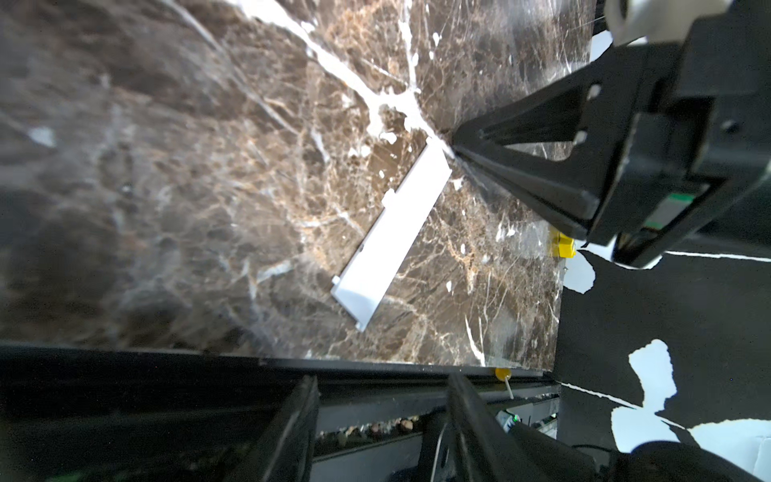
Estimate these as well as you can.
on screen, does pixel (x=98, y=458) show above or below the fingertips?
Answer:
below
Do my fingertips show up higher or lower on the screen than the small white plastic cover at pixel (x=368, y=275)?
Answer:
lower
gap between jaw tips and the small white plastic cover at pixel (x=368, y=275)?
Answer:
41 mm
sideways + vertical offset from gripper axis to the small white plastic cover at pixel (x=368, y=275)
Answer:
left: 5 mm, up: 20 mm
